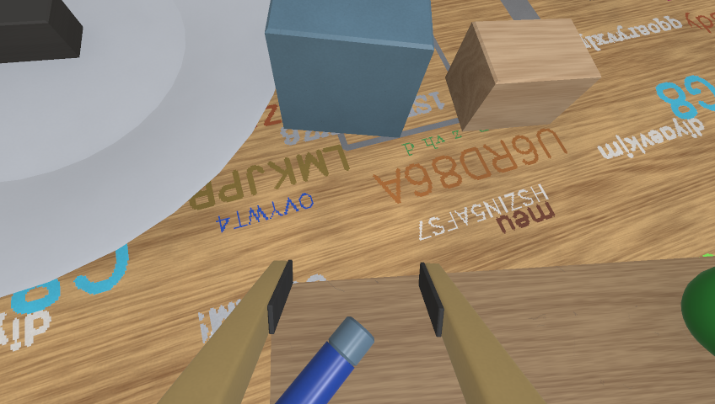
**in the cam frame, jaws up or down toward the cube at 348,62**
Up.

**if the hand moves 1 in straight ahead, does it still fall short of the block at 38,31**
Yes.

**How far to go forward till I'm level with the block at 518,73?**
1.2 in.

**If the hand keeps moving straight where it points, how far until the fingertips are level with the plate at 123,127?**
1.3 in.

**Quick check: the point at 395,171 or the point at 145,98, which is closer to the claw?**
The point at 395,171.

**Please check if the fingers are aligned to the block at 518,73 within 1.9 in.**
No.

